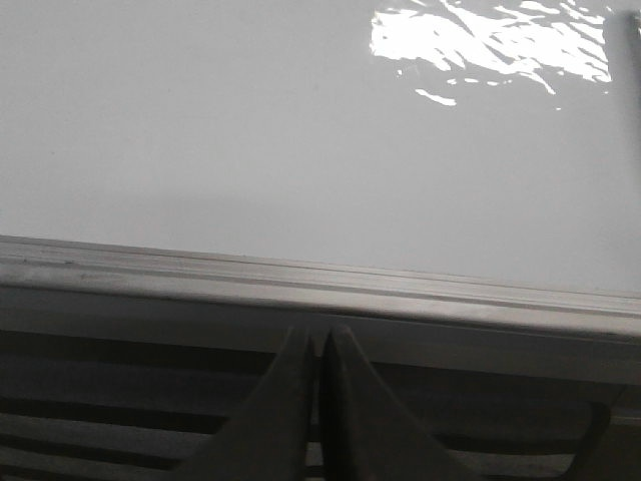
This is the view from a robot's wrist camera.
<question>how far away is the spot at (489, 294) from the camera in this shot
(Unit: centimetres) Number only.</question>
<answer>20.9</answer>
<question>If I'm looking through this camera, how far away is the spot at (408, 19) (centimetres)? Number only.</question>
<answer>22.0</answer>
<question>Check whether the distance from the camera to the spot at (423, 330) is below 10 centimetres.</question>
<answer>No</answer>
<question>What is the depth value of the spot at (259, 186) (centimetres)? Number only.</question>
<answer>21.2</answer>
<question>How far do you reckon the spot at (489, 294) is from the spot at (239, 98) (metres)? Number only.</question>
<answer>0.135</answer>
